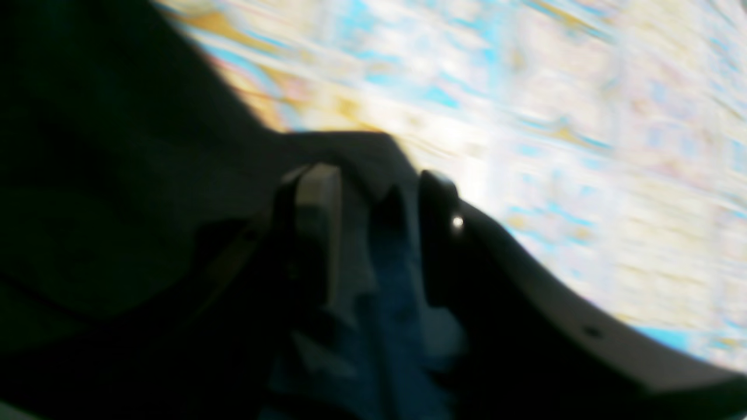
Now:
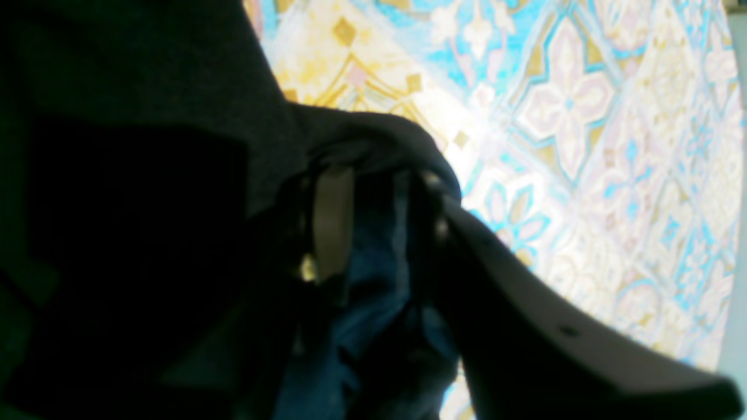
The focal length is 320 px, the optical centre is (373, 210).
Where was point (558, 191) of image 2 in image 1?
[595, 160]
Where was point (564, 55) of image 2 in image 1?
[546, 40]
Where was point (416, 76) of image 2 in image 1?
[415, 117]
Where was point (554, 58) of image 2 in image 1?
[537, 48]
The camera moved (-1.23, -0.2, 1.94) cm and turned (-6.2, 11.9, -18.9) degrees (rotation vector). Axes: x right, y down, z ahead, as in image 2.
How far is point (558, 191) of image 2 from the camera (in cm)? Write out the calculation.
In image 1: (595, 160)
Lens distortion: small
Without the rotation = (595, 160) rotated by (6.2, -11.9, 18.9) degrees = (519, 190)
Parallax in x = 519 - 558 = -39 px
Pixels from centre = 519 - 373 = 146 px
Depth = (focal length · move right - pixels from centre · move ahead) / parallax = (320 · (-1.23) - 146 · 1.94) / (-39) = (-393.6 - 283.24) / (-39) = -676.84 / (-39) = 17.4 cm
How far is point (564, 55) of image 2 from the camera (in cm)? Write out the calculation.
In image 1: (546, 40)
Lens distortion: small
Without the rotation = (546, 40) rotated by (6.2, -11.9, 18.9) degrees = (522, 67)
Parallax in x = 522 - 564 = -42 px
Pixels from centre = 522 - 373 = 149 px
Depth = (focal length · move right - pixels from centre · move ahead) / parallax = (320 · (-1.23) - 149 · 1.94) / (-42) = (-393.6 - 289.06) / (-42) = -682.66 / (-42) = 16.3 cm
